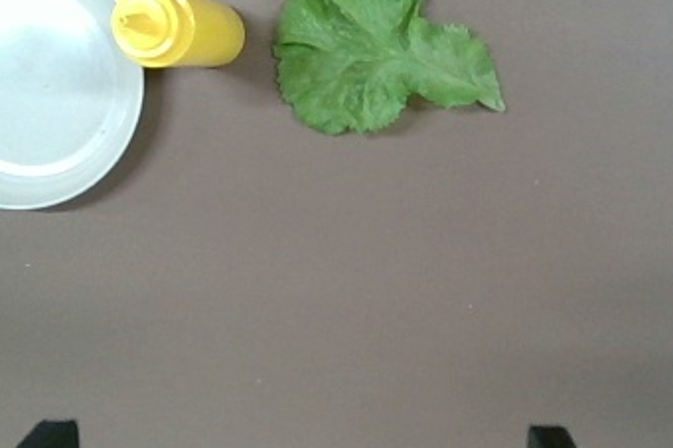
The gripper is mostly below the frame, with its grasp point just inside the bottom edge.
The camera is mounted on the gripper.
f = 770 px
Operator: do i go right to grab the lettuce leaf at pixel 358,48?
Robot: yep
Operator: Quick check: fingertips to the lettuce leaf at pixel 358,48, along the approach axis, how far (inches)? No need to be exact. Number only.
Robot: 16
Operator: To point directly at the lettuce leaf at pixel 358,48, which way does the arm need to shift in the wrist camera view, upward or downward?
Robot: up
